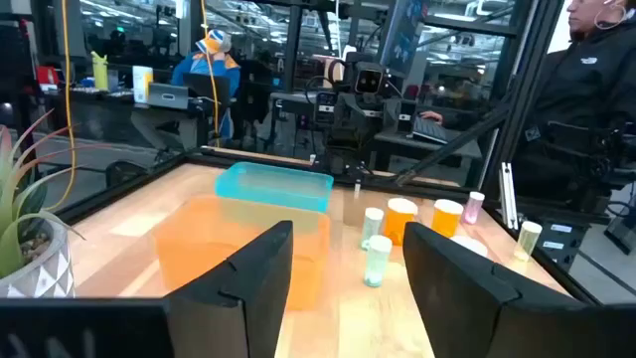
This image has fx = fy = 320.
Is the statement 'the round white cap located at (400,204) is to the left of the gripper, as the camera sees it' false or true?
false
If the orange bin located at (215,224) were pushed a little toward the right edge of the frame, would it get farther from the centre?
no
